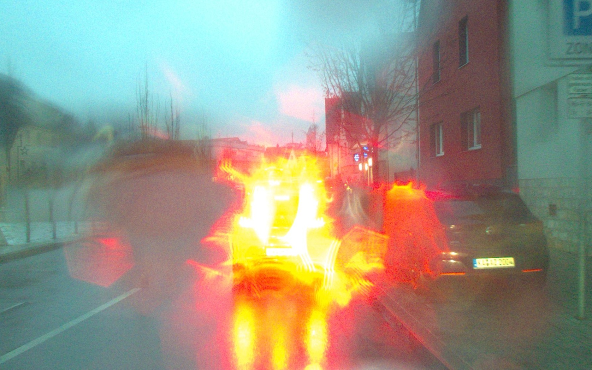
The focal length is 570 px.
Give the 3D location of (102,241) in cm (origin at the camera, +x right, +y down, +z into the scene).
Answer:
(-529, 147, 1553)

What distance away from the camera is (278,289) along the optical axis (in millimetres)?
9248

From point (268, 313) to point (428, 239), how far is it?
3.03 meters

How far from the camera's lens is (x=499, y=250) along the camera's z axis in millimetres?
7341

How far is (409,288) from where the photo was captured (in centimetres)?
849

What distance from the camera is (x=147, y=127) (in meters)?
29.2

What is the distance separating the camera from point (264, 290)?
922 cm

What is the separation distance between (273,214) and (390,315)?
3.08m

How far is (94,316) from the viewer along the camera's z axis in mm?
6766

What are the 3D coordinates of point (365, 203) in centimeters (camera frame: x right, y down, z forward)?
(413, 106, 3417)

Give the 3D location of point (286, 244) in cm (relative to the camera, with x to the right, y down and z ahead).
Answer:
(-15, 93, 935)

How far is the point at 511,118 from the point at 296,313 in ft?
29.4

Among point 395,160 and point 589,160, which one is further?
point 395,160

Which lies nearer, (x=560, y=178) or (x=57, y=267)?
(x=57, y=267)

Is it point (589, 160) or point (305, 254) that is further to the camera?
point (589, 160)

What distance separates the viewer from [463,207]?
24.9ft

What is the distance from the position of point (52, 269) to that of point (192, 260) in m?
2.72

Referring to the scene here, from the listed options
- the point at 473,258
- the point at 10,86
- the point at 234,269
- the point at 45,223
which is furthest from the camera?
the point at 10,86

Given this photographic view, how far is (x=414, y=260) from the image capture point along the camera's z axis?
326 inches

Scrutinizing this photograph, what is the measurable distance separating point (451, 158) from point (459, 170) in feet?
2.59

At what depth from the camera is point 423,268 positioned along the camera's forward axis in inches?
306

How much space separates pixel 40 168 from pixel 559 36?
53403mm

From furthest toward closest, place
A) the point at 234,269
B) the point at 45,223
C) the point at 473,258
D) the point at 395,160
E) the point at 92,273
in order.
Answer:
the point at 395,160, the point at 45,223, the point at 92,273, the point at 234,269, the point at 473,258
